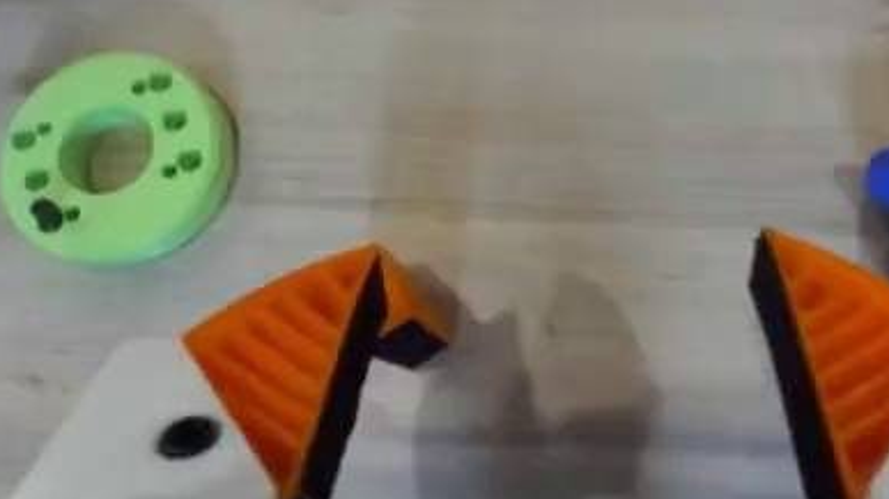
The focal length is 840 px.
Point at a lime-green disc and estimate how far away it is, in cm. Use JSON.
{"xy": [122, 88], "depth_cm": 34.2}
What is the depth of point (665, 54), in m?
0.363
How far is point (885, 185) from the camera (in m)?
0.319
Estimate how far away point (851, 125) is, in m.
0.352
